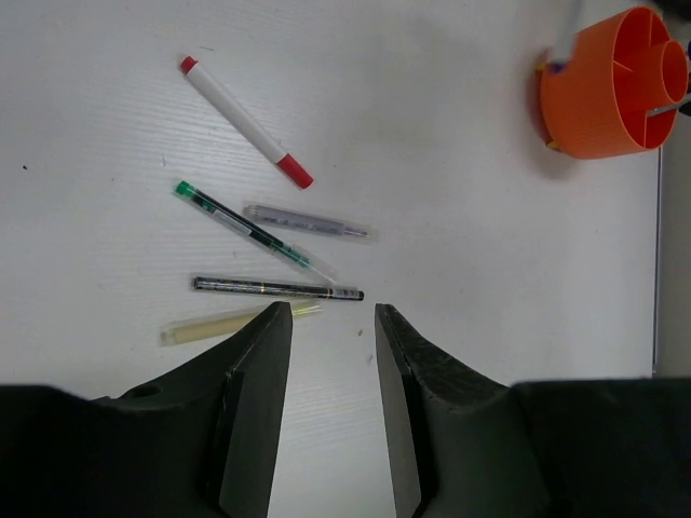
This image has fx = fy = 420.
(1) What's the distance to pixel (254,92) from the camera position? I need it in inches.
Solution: about 12.5 inches
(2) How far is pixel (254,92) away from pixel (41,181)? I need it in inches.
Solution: about 6.0 inches
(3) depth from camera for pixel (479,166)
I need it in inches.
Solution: about 17.6 inches
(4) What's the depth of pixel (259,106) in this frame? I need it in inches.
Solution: about 12.6 inches
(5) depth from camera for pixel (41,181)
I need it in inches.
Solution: about 9.8 inches
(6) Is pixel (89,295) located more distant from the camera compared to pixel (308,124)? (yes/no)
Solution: no
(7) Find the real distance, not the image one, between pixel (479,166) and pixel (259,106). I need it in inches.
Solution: about 9.6 inches
